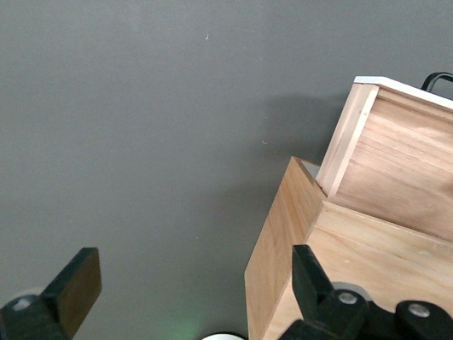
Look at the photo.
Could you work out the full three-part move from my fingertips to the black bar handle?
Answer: 30.1 centimetres right, 12.2 centimetres up and 26.0 centimetres forward
